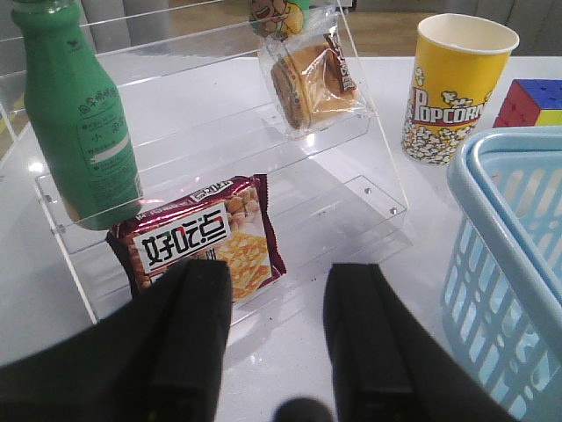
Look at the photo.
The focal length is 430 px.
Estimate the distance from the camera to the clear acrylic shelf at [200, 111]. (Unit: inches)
29 inches
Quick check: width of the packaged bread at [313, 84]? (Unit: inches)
3 inches
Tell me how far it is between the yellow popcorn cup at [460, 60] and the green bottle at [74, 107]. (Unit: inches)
17 inches
